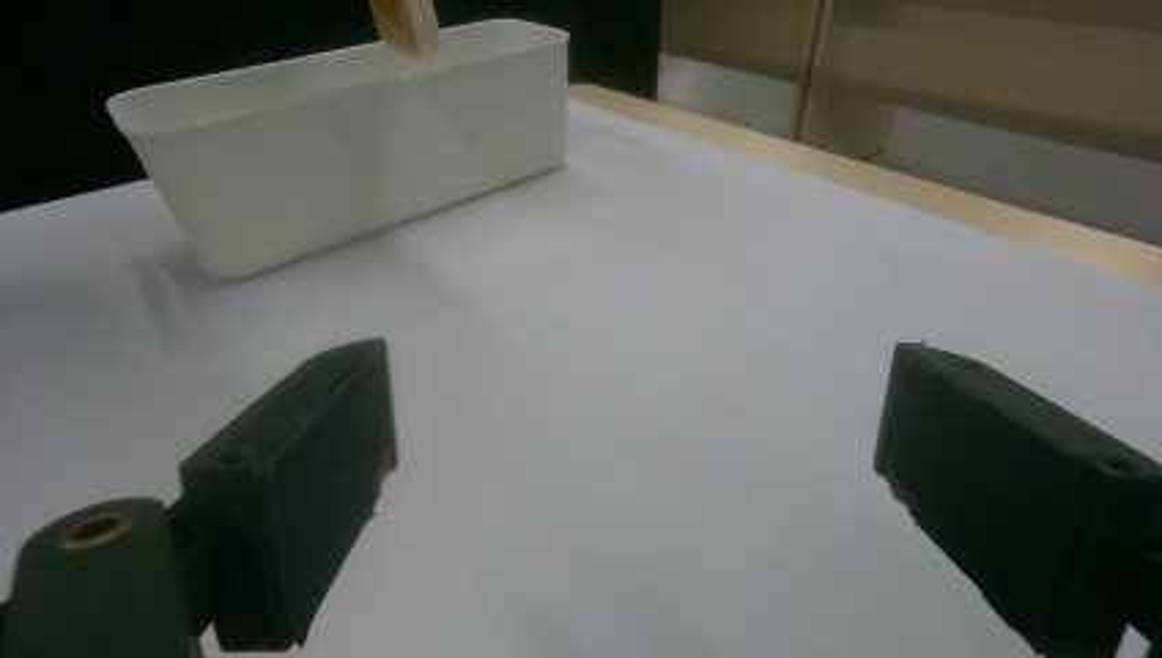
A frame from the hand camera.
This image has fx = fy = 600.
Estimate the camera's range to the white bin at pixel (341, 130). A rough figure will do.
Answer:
Roughly 34 centimetres from the viewpoint.
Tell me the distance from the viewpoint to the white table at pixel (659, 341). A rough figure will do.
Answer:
The camera is 29 centimetres from the white table at pixel (659, 341).
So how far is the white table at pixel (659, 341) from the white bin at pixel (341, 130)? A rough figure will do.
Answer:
It's about 22 centimetres.
